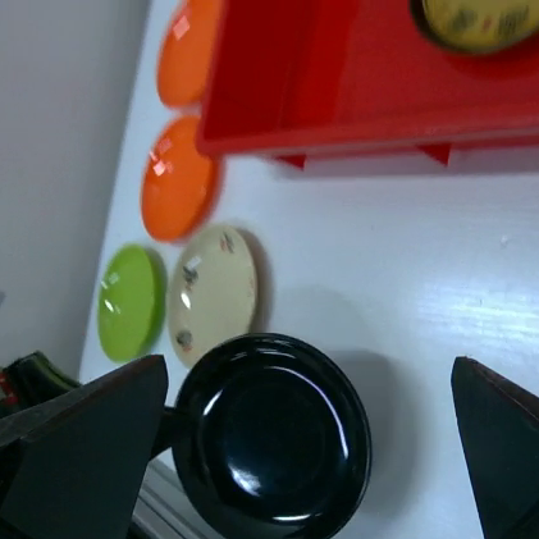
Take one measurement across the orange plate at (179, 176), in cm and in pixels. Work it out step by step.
Real span ≈ 14.4 cm
Opposite edges: (169, 240), (190, 117)
Span in the image = √((190 − 169)² + (240 − 117)²) = 125 px
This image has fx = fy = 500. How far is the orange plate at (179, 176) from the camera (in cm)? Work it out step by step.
Depth = focal length × real span ÷ span in the image = 500 × 14.4 ÷ 125 = 57.6 cm
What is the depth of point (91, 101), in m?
0.745
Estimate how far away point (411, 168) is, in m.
0.372
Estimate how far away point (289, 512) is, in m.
0.346
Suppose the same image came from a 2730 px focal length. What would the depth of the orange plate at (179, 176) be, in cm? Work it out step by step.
Depth = focal length × real span ÷ span in the image = 2730 × 14.4 ÷ 125 = 314.5 cm
